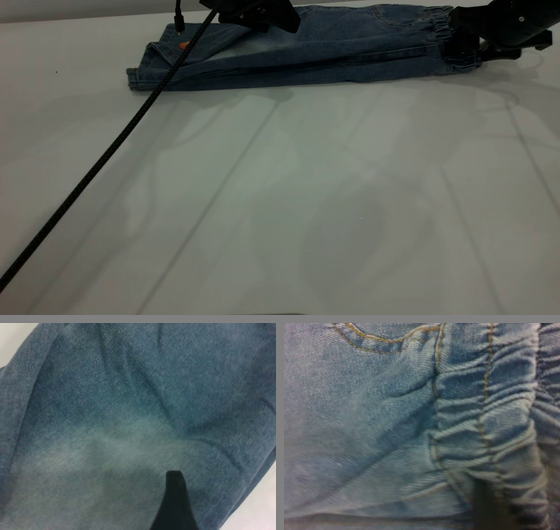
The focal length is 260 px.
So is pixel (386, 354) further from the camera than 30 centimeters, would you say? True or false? false
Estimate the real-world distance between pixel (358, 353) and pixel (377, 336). They're about 1.4 centimeters apart.
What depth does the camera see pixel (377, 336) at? Its depth is about 14.3 centimeters.
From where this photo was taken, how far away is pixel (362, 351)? Roughly 14.5 centimeters.
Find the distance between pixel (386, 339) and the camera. 14.1 centimeters from the camera.
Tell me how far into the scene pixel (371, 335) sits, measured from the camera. I'd estimate 14.4 centimeters.
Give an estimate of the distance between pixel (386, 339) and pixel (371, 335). Straight line: 1.0 centimeters.
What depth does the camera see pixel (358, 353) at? Roughly 14.5 centimeters from the viewpoint.
